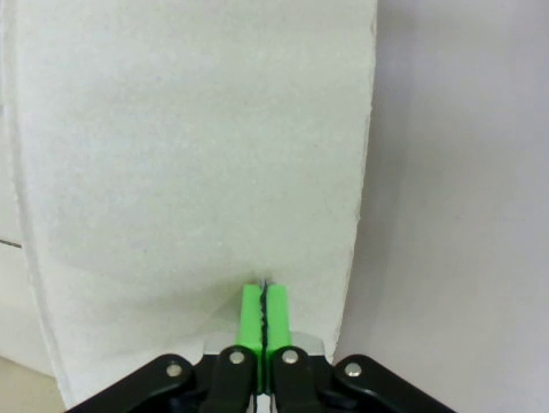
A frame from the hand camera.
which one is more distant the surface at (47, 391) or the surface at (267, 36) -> the surface at (47, 391)
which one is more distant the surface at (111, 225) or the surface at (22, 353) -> the surface at (22, 353)
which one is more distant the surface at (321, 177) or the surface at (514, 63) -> the surface at (514, 63)
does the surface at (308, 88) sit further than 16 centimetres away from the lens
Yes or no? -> no
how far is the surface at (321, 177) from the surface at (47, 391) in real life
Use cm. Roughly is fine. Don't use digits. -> twenty-nine centimetres
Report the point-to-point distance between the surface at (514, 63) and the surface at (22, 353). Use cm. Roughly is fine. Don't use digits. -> thirty-nine centimetres
